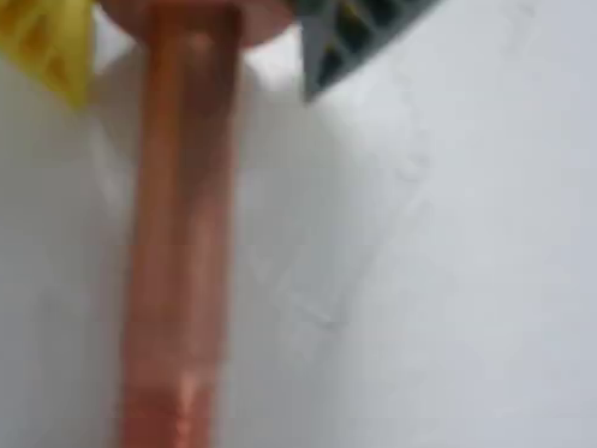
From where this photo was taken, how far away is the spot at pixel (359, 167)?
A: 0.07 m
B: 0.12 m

B

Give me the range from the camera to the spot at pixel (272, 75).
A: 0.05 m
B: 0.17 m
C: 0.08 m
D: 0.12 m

D

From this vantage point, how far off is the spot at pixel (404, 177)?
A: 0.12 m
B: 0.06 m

A

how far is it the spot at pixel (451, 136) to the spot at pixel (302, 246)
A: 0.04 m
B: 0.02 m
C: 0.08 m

A

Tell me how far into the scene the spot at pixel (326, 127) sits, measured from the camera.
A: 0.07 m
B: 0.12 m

B

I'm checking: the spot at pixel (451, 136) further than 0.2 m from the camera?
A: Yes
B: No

B

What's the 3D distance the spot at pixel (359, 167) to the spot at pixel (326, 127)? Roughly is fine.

0.01 m

